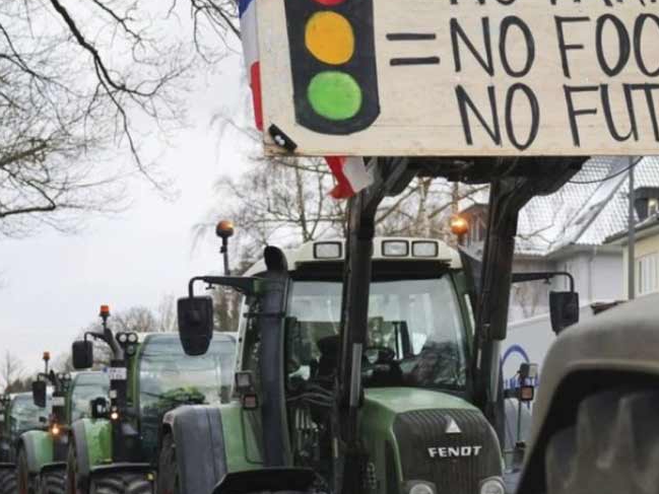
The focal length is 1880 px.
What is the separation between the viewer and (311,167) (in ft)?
147

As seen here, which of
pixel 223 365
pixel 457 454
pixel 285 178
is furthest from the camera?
pixel 285 178

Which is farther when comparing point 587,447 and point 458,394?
point 458,394

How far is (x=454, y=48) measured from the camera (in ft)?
19.6

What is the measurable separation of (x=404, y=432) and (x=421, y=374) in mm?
895

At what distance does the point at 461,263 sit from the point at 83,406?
12786mm

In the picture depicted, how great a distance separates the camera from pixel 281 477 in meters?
10.5

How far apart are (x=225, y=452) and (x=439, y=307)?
1.69m

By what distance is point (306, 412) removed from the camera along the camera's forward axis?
35.5 feet

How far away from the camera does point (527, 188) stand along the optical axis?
869 cm

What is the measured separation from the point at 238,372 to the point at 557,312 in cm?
208

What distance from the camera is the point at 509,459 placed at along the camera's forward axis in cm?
1046

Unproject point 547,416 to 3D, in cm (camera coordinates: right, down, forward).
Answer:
(40, 31, 347)

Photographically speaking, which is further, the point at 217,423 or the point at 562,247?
the point at 562,247

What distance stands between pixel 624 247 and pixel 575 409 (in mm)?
71990

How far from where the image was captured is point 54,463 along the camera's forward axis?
2133cm

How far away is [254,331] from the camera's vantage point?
11312mm

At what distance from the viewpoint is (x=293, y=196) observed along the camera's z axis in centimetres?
4698

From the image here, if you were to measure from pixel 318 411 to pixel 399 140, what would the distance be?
4.80 metres

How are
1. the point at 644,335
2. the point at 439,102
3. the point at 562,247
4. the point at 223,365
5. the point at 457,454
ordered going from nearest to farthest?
the point at 644,335, the point at 439,102, the point at 457,454, the point at 223,365, the point at 562,247

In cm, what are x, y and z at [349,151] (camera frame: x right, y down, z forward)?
(6, -30, 591)

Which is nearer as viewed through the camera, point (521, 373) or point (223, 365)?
point (521, 373)

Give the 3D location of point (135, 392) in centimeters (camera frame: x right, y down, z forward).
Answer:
(-187, 140, 1831)
